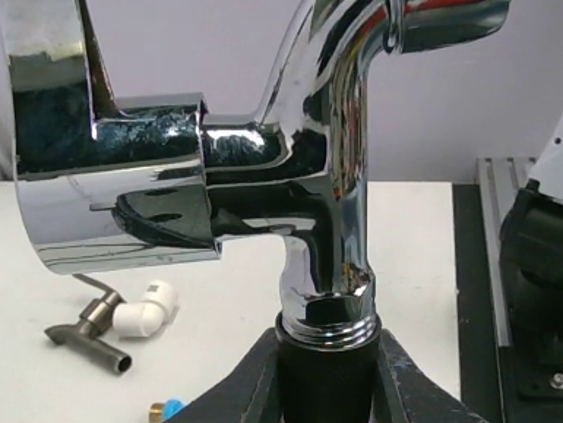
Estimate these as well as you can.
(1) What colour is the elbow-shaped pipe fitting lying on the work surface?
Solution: The elbow-shaped fitting is white.
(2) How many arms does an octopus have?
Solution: An octopus has eight arms.
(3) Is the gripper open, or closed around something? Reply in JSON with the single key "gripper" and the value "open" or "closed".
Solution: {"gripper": "closed"}
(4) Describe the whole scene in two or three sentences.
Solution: A shiny chrome faucet is held upright in front of the camera by a black gripper. Behind it is a white work surface with a few small plumbing parts, including a metal tap-like piece and a white elbow fitting. Dark equipment and a metal rail stand on the right, with a plain pale wall at the back.
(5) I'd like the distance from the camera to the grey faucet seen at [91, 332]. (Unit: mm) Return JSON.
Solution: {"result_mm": 588}
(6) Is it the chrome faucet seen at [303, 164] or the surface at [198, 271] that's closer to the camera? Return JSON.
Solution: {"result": "chrome faucet seen at [303, 164]"}
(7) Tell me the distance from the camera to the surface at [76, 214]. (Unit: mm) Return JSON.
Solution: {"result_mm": 93}
